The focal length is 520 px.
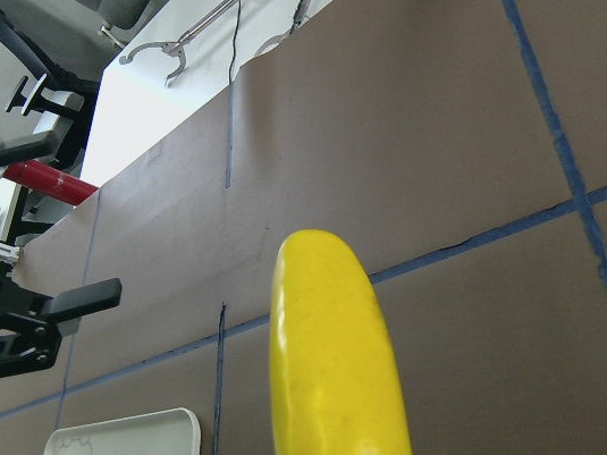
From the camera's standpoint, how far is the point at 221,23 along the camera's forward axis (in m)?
1.148

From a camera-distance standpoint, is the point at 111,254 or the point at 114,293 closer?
the point at 114,293

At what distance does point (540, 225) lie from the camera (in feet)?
1.274

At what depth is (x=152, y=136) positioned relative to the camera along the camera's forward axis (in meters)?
1.202

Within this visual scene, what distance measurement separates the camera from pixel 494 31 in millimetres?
482

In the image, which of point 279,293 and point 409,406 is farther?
point 409,406

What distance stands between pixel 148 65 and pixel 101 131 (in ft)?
0.777

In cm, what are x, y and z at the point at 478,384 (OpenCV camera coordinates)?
(12.6, 11.3, 37.9)

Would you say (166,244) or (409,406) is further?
(166,244)

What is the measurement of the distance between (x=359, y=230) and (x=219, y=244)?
0.230 metres

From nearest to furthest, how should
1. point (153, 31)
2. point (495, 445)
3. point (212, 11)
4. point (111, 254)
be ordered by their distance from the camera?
point (495, 445) < point (111, 254) < point (212, 11) < point (153, 31)

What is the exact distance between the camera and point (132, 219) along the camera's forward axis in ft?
2.911

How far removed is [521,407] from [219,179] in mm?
498

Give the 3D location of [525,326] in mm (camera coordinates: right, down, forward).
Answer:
(156, 69, 370)

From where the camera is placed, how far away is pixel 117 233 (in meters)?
0.910

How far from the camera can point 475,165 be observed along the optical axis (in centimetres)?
44.6

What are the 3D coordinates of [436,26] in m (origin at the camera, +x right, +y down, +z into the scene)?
(0.135, -0.204, 0.536)

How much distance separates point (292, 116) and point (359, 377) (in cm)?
55.9

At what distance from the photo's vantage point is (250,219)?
0.646 meters

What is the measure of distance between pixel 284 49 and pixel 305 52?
0.182ft

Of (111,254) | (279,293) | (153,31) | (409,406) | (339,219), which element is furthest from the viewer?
(153,31)

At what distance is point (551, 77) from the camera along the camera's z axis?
1.394 feet

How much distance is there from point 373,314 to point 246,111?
630 millimetres
